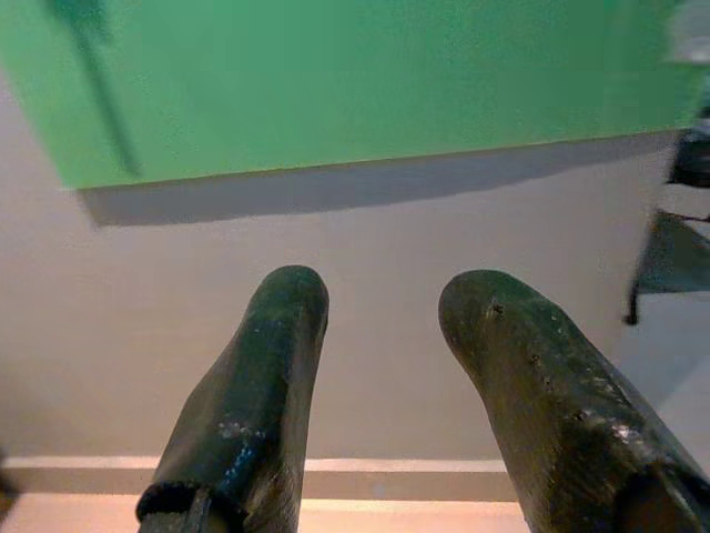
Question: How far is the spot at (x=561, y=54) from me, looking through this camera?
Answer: approximately 34.8 centimeters

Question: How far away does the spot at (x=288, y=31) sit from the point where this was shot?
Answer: approximately 35.2 centimeters

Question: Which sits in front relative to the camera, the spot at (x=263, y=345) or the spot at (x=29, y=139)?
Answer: the spot at (x=263, y=345)

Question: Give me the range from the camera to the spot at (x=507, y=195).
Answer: approximately 43.2 centimeters

